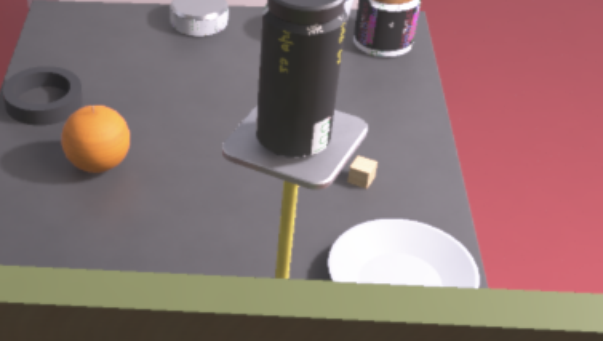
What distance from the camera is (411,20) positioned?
136.5 centimetres

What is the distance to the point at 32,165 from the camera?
3.766ft

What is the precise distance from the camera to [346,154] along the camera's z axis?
801 mm

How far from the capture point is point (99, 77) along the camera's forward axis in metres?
1.308

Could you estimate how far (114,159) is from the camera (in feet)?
3.666

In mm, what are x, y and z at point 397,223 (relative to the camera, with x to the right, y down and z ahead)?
(106, 59, 1084)

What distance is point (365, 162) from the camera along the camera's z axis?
3.810 feet

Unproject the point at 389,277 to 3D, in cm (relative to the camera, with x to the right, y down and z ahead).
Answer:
(9.4, 11.6, 104.1)

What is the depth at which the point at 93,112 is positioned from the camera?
111.1cm

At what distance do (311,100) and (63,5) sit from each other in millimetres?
822

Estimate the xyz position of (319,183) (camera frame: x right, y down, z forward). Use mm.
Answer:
(14, 10, 770)

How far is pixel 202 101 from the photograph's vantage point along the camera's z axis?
1280 millimetres

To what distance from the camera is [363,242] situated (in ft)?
3.501

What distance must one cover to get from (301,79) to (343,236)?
35.3 centimetres
